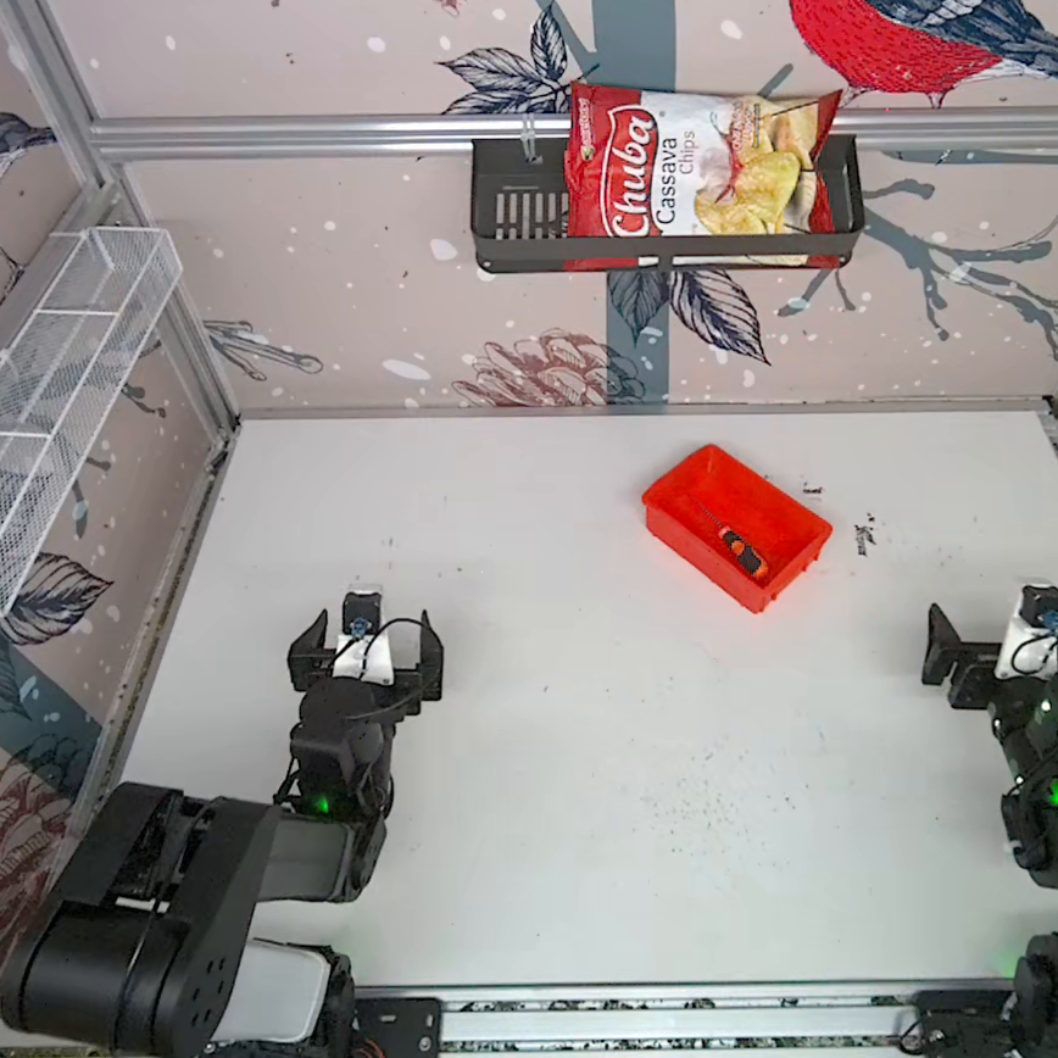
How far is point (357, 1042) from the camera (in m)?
0.741
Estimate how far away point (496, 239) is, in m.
0.950
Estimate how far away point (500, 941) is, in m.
0.806
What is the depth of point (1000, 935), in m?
0.806
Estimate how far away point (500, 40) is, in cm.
90.8
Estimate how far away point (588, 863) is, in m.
0.852
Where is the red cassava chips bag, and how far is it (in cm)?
(645, 161), 89.0 cm
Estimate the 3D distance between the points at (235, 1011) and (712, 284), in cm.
91.3
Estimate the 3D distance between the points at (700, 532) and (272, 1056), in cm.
63.9
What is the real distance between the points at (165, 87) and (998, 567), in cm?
107.4
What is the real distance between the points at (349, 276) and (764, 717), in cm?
73.4
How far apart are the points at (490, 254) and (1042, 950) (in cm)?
79.6
